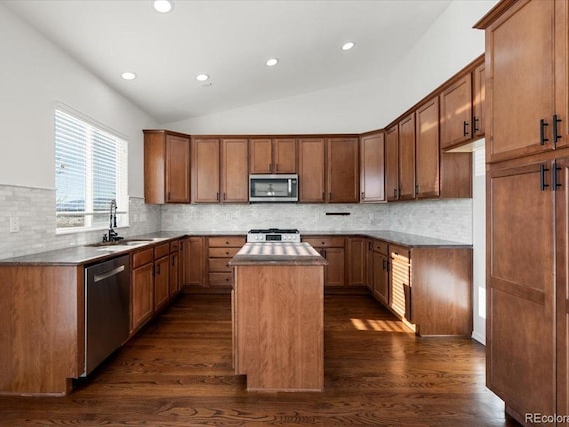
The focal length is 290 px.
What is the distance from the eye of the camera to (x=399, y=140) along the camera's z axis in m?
3.85

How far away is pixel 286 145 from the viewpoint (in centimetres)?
466

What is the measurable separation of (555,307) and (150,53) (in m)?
3.51

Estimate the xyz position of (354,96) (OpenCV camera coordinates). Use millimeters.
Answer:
(1171, -1978, 5046)

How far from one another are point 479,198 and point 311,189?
2.33 meters

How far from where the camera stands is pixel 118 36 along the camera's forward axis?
8.09ft

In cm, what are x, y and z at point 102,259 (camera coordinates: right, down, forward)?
(-142, 36, 223)

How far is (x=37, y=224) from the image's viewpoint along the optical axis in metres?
2.30

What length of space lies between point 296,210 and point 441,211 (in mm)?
2212

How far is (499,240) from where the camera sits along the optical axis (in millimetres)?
1750

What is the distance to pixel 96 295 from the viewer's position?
7.03 ft

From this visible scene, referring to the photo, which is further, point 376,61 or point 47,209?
point 376,61

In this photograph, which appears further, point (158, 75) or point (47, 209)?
point (158, 75)

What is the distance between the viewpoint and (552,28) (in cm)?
141

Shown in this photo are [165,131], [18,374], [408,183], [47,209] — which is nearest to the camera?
[18,374]

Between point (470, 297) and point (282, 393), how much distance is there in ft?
6.82

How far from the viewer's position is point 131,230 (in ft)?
12.8

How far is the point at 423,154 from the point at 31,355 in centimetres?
381

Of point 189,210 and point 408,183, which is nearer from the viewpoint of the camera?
point 408,183

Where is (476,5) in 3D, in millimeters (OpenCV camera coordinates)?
(1752, -1907, 2790)

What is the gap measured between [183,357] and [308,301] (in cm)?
128

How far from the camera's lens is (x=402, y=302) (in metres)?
3.20

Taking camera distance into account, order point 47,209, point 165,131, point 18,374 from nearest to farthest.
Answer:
point 18,374, point 47,209, point 165,131
